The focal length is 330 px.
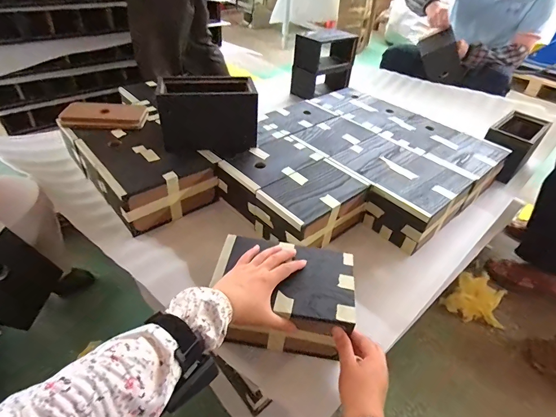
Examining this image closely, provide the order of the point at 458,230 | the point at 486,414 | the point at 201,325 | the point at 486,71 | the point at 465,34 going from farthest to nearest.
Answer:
the point at 465,34
the point at 486,71
the point at 486,414
the point at 458,230
the point at 201,325

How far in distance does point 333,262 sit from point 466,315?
0.738 metres

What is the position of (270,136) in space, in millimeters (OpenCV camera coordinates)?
(-20, -186, 849)

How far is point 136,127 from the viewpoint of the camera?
858mm

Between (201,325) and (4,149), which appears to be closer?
(201,325)

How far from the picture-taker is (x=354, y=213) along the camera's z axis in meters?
0.733

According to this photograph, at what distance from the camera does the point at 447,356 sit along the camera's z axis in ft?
3.077

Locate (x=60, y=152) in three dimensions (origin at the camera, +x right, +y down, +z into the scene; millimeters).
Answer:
(-614, -158, 929)

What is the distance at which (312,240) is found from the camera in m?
0.668

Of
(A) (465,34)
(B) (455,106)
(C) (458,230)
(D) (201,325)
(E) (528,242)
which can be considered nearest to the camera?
(D) (201,325)

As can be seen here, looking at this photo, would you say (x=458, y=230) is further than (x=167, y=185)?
Yes

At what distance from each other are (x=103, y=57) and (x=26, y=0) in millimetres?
295

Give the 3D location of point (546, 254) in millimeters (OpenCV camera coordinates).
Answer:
(885, 154, 1086)

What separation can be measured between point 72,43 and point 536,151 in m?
1.759

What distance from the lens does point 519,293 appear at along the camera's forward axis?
1075 mm

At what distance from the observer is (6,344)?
0.910m

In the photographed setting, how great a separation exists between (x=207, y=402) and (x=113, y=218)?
0.472 m

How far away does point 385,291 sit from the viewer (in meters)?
0.649

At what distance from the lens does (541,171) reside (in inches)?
44.17

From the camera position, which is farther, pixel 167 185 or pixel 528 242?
pixel 528 242

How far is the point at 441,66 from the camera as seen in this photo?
140.7 centimetres

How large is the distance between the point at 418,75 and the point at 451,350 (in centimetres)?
110.6

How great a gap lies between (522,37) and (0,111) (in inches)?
89.03
